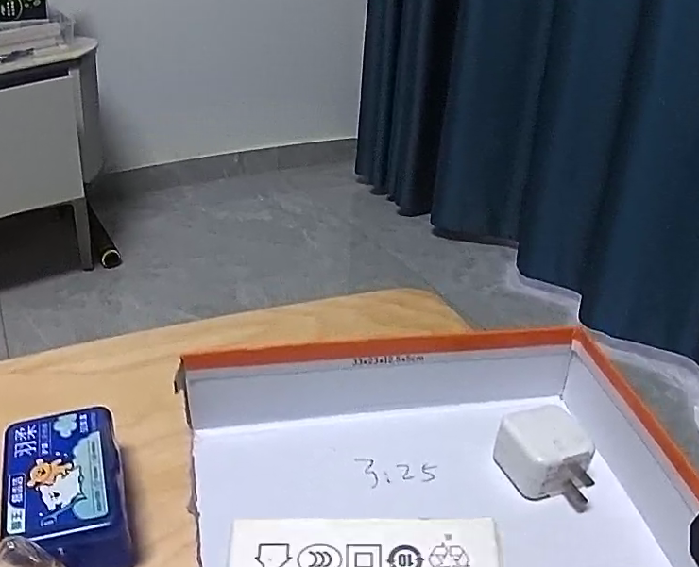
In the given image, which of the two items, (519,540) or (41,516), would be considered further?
(519,540)

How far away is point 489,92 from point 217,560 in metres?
1.326

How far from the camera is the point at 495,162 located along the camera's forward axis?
1.529 m

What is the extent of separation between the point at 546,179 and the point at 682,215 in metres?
0.316

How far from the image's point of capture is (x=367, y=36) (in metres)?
1.739

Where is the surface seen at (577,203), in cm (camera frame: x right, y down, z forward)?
(44.1, -17.0, 133.2)

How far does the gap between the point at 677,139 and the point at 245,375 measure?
0.956m

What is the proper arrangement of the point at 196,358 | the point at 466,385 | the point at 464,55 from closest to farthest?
the point at 196,358 → the point at 466,385 → the point at 464,55

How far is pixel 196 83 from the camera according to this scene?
1.742m

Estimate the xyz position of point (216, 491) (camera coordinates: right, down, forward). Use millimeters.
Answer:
(-69, 106, 348)

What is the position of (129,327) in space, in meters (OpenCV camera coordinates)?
(-0.399, 0.071, 1.241)

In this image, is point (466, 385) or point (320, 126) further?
point (320, 126)

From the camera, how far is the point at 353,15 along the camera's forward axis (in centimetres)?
181.2

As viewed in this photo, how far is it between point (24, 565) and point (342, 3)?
5.774ft

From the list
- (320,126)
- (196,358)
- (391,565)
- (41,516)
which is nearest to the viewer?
(391,565)

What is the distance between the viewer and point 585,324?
1274 millimetres

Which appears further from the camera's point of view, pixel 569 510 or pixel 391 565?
pixel 569 510

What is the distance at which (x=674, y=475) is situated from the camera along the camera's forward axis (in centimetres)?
31.7

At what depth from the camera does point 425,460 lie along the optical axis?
371 mm

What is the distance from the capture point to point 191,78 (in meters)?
1.728

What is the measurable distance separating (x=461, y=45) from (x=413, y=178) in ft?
1.223

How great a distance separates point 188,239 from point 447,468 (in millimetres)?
1303

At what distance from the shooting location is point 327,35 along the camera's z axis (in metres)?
1.813
